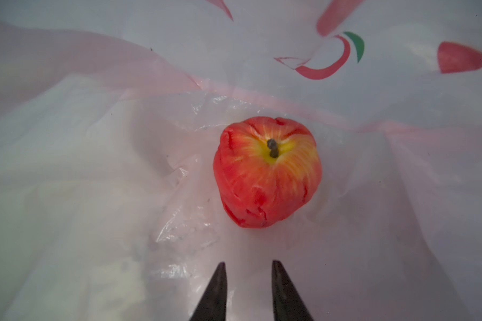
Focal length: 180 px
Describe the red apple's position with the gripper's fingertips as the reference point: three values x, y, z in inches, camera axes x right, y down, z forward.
(0.5, -2.0, 0.8)

